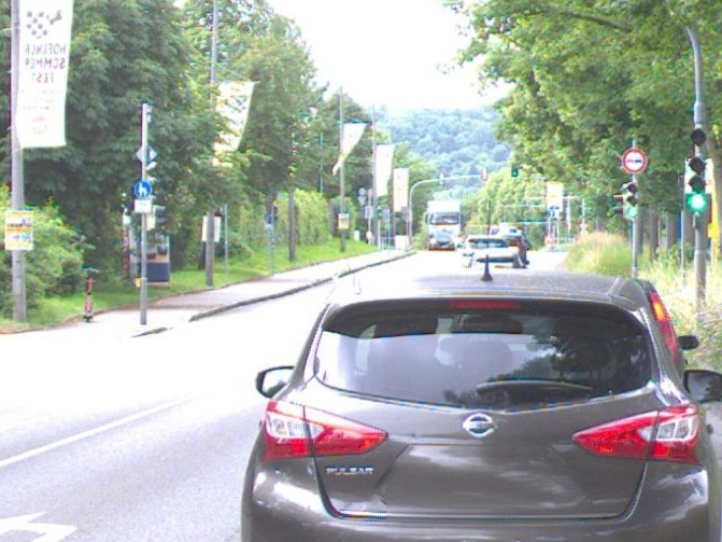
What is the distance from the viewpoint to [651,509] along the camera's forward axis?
12.7 m

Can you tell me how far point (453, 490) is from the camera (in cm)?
1258

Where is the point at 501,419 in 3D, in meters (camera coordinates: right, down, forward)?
(0.49, 0.51, 12.70)

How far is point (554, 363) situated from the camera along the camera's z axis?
12.8 m

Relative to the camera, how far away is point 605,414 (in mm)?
12769

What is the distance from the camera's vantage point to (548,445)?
12.7 m

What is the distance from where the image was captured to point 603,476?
1262 centimetres

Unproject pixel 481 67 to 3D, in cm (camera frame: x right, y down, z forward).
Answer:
(219, -368, 6717)

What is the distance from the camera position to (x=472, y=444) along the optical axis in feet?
41.5

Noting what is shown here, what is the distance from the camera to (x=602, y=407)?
12.7m

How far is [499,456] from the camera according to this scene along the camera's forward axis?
41.4ft
